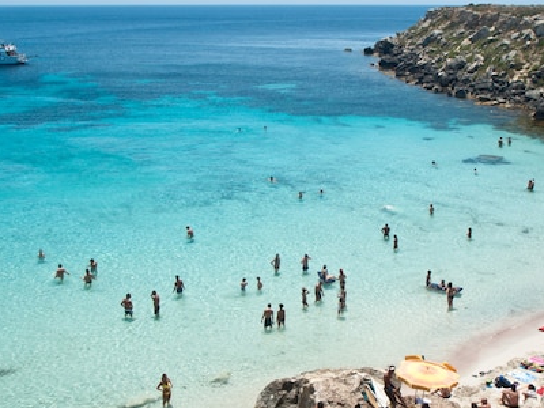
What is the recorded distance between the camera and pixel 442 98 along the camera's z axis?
212ft

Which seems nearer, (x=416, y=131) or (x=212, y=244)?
(x=212, y=244)

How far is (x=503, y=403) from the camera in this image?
52.2 feet

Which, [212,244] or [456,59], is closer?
[212,244]

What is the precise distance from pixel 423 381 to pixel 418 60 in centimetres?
6861

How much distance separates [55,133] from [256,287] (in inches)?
1270

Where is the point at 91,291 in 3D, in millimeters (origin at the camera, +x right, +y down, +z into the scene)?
(-6766, 3320, 24993)

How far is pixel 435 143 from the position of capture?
46775mm

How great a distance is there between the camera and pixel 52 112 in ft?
198

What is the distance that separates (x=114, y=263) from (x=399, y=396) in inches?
612

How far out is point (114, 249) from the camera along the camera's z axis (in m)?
28.9

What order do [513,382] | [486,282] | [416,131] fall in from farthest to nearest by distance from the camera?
[416,131], [486,282], [513,382]

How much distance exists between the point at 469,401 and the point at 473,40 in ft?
209

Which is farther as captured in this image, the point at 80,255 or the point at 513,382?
the point at 80,255

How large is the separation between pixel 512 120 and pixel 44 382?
45067mm

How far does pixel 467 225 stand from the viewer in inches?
1206

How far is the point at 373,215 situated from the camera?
106 ft

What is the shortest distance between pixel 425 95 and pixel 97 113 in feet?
106

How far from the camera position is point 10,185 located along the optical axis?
1510 inches

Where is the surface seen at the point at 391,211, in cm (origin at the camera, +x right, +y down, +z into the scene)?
(612, 38, 3270)

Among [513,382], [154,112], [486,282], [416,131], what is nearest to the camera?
[513,382]

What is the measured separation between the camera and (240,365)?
19.6 m

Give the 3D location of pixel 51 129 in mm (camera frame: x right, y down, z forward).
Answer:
(-17379, -5847, 52884)
